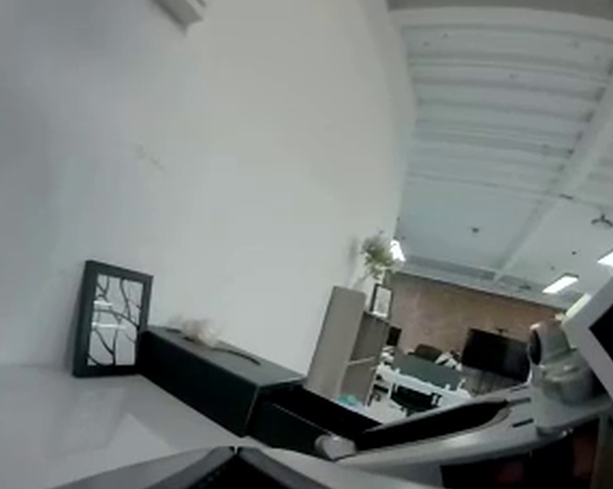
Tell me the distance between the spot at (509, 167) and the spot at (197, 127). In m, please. around 2.95 m
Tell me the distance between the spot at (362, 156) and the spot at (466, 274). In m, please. around 4.28 m
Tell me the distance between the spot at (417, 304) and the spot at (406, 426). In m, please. around 5.40 m
